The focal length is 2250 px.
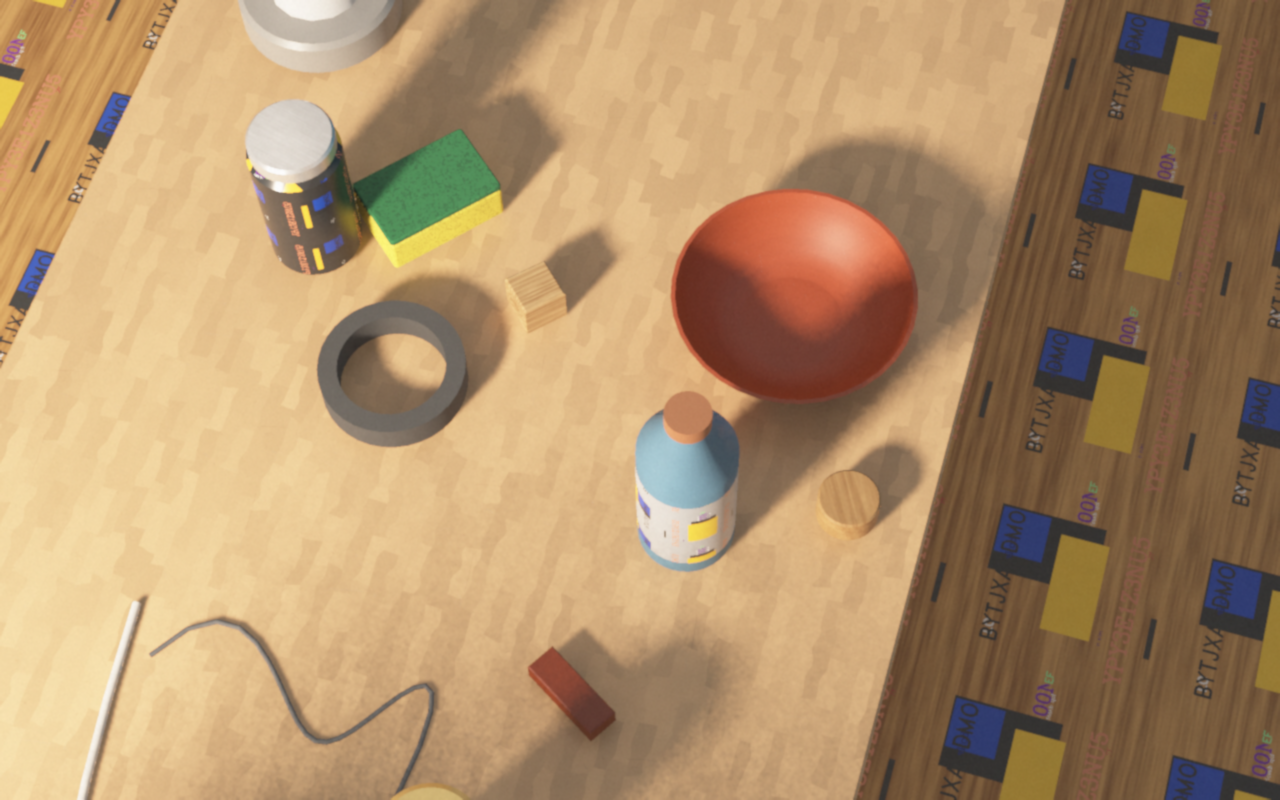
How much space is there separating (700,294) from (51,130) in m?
1.08

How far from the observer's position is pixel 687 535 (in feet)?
4.78

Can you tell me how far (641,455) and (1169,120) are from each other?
118.4 cm

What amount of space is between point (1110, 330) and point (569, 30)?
2.646 feet

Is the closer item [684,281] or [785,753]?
[785,753]

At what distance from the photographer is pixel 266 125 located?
4.972 feet

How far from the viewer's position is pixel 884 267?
5.200 ft

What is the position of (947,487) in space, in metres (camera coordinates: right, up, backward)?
(0.302, -0.086, -2.206)

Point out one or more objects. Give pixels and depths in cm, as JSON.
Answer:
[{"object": "bowl", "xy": [794, 296], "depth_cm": 160.3}]

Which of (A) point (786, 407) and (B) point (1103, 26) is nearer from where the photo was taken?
(A) point (786, 407)

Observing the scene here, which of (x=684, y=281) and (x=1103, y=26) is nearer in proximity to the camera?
(x=684, y=281)

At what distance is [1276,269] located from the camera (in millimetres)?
2314

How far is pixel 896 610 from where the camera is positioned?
149.7cm

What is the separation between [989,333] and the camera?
228.4 cm

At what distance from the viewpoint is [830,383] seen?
61.36 inches

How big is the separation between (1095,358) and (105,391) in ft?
3.56

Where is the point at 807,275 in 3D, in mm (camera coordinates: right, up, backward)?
(120, 89, -1610)

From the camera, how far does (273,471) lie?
1549 mm
